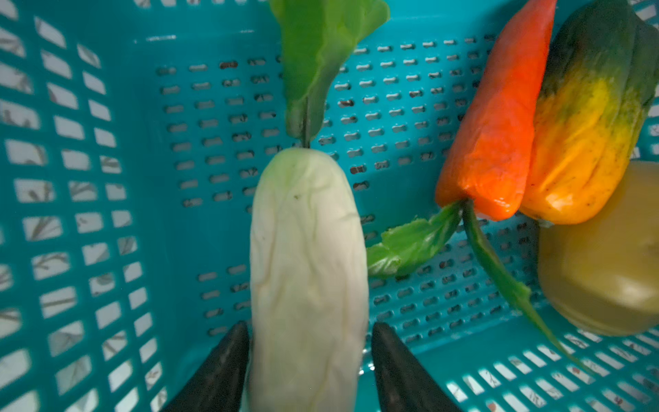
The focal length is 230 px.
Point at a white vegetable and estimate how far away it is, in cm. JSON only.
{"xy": [307, 253], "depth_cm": 7.9}
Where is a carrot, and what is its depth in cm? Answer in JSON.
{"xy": [488, 162], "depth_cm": 11.1}
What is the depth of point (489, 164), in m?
0.111
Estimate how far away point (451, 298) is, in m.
0.145
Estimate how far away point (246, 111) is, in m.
0.124
